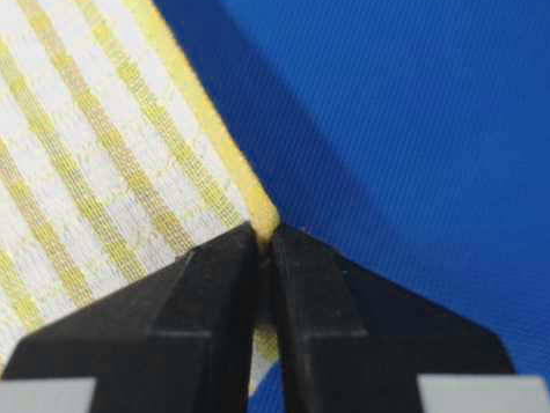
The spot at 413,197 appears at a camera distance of 17.3 cm.
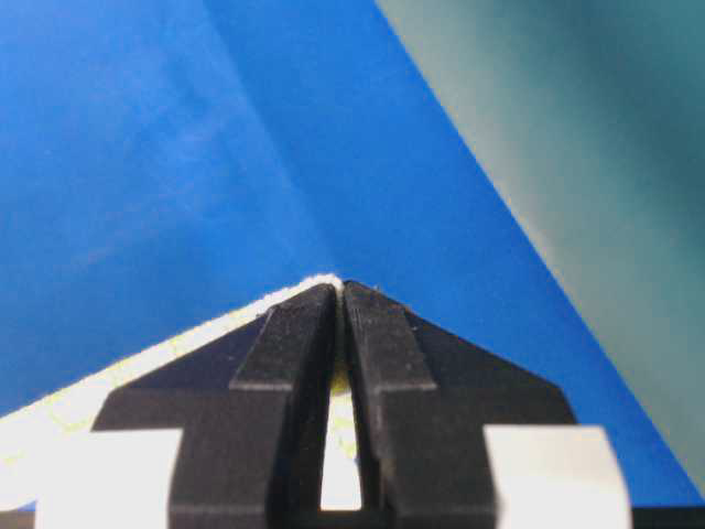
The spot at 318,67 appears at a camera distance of 34.7 cm.
